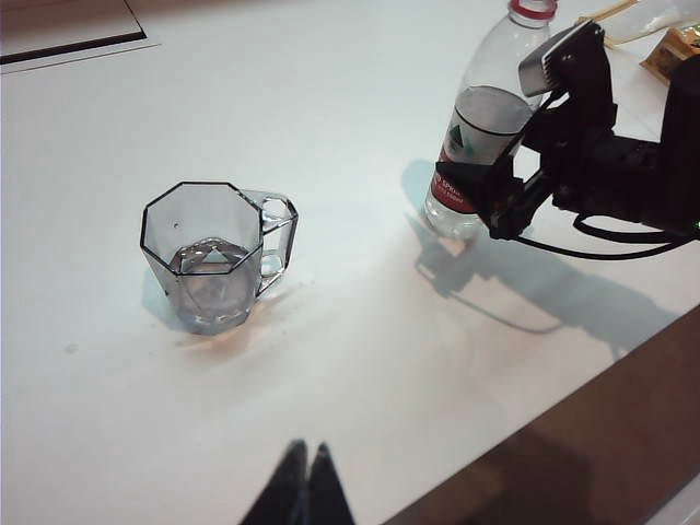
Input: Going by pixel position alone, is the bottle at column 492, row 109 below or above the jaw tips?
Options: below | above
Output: above
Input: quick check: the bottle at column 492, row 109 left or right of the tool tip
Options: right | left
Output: right
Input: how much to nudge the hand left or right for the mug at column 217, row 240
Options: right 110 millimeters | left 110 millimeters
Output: left 110 millimeters
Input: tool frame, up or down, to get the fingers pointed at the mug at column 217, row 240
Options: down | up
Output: down
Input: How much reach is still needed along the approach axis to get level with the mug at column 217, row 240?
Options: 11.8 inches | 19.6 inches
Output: 11.8 inches
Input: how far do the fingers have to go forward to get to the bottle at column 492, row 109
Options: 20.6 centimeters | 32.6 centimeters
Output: 32.6 centimeters
